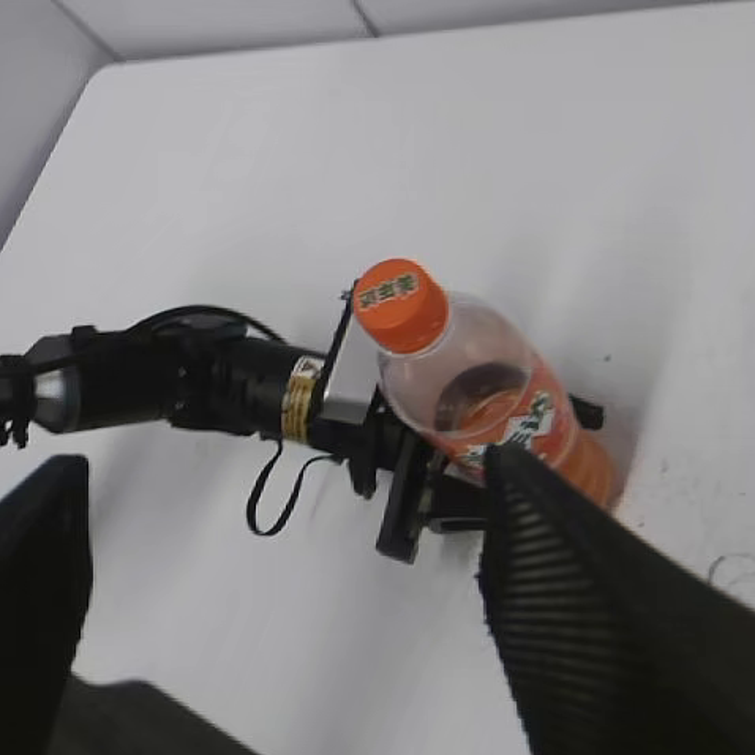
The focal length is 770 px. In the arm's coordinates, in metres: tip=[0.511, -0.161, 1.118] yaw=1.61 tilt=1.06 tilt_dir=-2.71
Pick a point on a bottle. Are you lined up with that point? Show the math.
Bottle: at (498, 403)
Spot straight below the gripper: (682, 690)
Error right in the image ≈ -0.014 m
Error up in the image ≈ 0.087 m
Image right, in the arm's axes = (cos(yaw), sin(yaw)) = (cos(1.61), sin(1.61)) = (-0.039, 0.999)
Image up, in the arm's axes = (-sin(yaw), cos(yaw)) = (-0.999, -0.039)
Move = error right * image right + error up * image up = -0.014 * (-0.039, 0.999) + 0.087 * (-0.999, -0.039) = (-0.086, -0.017) m
New position = tip + move = (0.511, -0.161) + (-0.086, -0.017) = (0.425, -0.178) m
Length of the move = sqrt((-0.086)^2 + (-0.017)^2) = 0.088 m
Lined up (within 0.02 m)? 0.088 >= 0.02, so no
